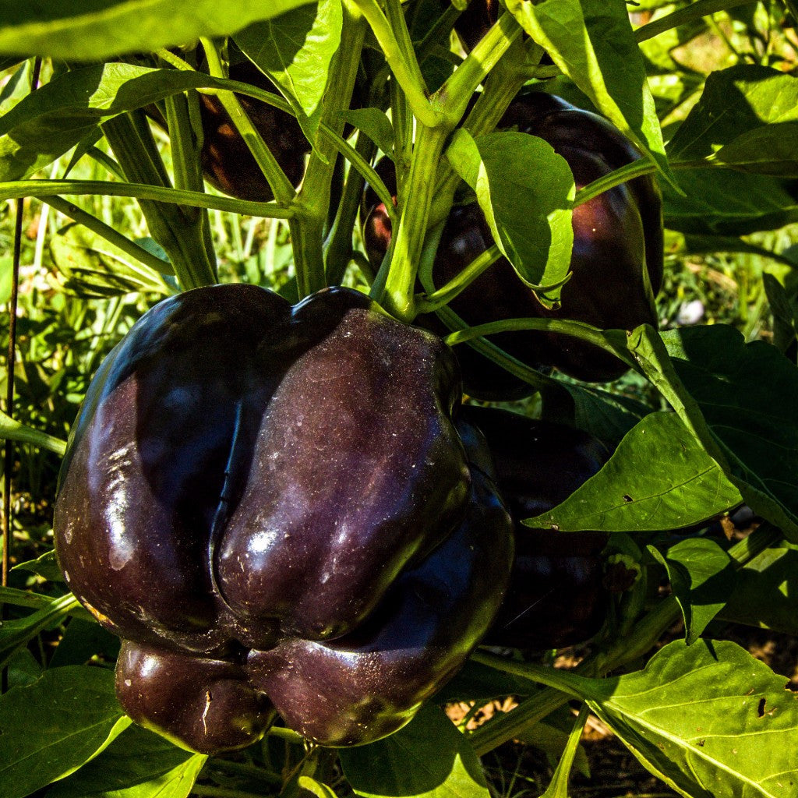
Q: I'd like to know which is nearer the camera: the dark purple pepper at x=274, y=505 or the green stem at x=603, y=657.
A) the green stem B) the dark purple pepper
A: B)
Q: Give me the depth of the green leaf at x=646, y=485.
A) 28.3 cm B) 54.6 cm C) 105.3 cm D) 203.3 cm
A: A)
Q: is the point at x=316, y=653 closer than 70 cm to the camera
A) Yes B) No
A: A)
Q: camera to the point at x=617, y=227 distance pls
A) 34.0 cm B) 63.8 cm
A: A)
Q: Please give distance of the dark purple pepper at x=274, y=505 from the green stem at x=603, y=657.
A) 13.5 cm B) 22.5 cm
A: A)
Q: What distance separates the point at x=471, y=224 from the camera?
A) 54.6 cm B) 87.9 cm C) 34.0 cm D) 21.1 cm
A: C)
Q: I'd like the distance from the camera to the point at x=573, y=37.
A) 11.0 cm B) 22.3 cm C) 45.2 cm D) 5.4 cm
A: B)
